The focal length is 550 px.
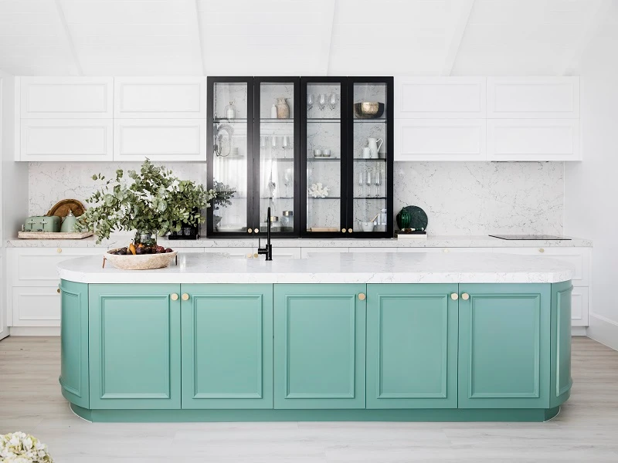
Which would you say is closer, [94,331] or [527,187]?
[94,331]

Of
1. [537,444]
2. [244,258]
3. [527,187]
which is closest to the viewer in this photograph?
[537,444]

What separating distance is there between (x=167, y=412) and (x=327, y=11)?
10.8 ft

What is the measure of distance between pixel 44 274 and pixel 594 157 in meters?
4.92

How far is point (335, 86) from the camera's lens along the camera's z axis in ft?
16.1

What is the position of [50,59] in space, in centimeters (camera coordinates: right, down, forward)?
(-225, -150, 480)

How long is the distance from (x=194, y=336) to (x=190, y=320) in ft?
0.29

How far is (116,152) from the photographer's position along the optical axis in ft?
16.2

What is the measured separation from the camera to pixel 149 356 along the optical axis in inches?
113

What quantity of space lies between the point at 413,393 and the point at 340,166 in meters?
2.50

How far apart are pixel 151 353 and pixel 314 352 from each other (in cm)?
85

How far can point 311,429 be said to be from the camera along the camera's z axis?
113 inches

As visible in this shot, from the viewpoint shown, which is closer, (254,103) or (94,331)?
(94,331)

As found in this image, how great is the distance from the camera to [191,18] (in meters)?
4.52

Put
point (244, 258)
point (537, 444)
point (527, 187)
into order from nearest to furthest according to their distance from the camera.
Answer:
point (537, 444)
point (244, 258)
point (527, 187)

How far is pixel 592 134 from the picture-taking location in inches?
191

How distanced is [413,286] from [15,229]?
3.87m

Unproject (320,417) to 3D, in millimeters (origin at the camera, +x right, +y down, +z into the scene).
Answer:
(60, 999, 2965)

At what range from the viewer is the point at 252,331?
2875 mm

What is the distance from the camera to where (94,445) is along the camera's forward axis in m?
2.69

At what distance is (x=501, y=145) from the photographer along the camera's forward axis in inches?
197

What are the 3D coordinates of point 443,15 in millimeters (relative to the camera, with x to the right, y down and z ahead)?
(1127, -1805, 4609)

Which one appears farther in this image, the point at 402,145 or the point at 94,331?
the point at 402,145
